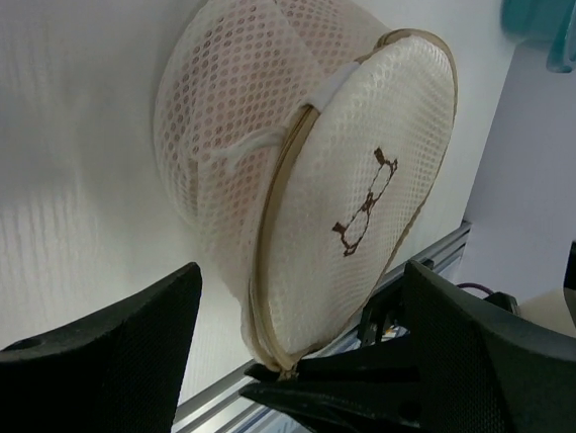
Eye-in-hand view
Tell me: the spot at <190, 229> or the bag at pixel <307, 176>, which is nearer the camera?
the bag at pixel <307, 176>
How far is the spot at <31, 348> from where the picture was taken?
0.074 m
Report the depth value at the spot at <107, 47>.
0.160 m
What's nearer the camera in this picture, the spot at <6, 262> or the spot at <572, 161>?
the spot at <6, 262>
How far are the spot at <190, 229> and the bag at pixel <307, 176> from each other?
0.107 m
